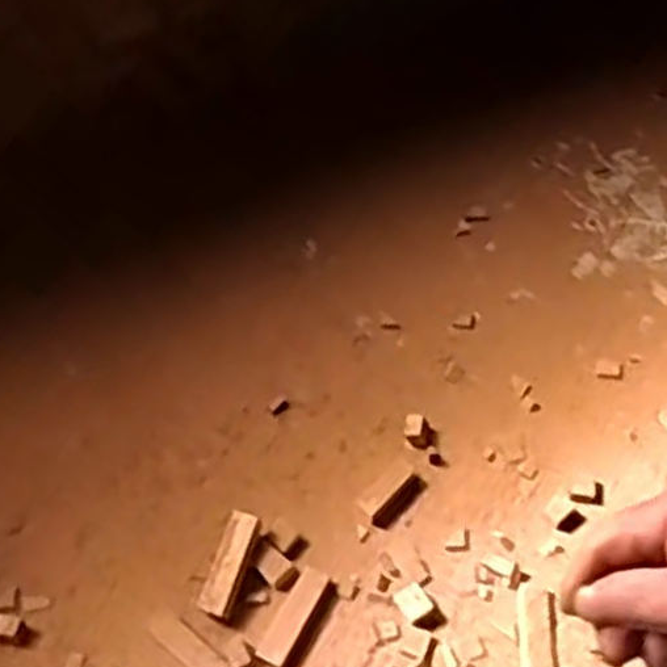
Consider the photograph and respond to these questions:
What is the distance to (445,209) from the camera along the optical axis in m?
1.777

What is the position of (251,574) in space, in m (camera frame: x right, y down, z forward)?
(-0.106, 0.315, 1.396)

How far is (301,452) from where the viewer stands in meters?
1.511

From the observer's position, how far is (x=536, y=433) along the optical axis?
59.48 inches

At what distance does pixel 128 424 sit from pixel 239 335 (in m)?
0.213

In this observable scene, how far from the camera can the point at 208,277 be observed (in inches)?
68.46

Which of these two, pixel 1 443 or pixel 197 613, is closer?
pixel 197 613

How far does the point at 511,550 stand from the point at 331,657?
0.906ft

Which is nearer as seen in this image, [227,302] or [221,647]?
[221,647]

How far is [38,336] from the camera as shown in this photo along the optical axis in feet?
5.598

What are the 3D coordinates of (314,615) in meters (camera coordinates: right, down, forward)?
(-0.023, 0.364, 1.375)

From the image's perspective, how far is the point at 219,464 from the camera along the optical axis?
1.517 meters

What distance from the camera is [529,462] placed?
1483 mm

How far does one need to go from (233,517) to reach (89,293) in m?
0.536

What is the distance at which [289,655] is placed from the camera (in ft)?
4.428

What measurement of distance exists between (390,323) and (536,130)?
57.3cm

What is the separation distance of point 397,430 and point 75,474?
0.459m

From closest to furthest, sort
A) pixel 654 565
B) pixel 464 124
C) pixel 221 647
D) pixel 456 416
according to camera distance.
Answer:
pixel 654 565
pixel 221 647
pixel 456 416
pixel 464 124

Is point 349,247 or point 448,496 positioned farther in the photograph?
point 349,247

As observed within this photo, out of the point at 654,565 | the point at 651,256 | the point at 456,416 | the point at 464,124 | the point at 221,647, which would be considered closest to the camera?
the point at 654,565

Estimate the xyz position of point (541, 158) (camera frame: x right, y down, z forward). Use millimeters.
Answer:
(375, -315, 1836)

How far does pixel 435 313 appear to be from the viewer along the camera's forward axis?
64.23 inches

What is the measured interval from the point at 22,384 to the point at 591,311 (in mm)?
903
